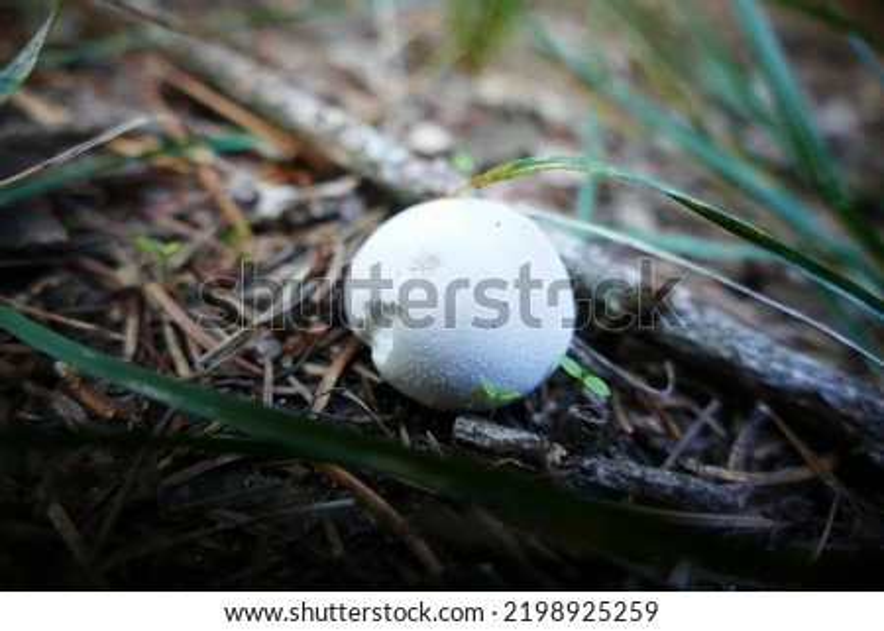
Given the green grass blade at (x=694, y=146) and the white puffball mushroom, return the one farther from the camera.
the green grass blade

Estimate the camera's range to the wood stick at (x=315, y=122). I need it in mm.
about 187 millimetres

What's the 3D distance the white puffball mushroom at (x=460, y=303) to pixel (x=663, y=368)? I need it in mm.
about 48 millimetres

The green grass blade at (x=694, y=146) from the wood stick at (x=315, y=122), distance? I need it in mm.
about 81 millimetres

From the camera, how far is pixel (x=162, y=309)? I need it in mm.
about 159 millimetres

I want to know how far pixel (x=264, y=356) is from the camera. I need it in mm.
about 153 millimetres

